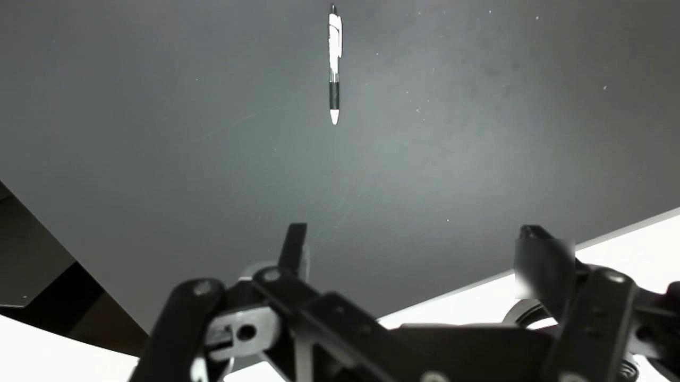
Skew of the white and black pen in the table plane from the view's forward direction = 3°
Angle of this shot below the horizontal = 65°
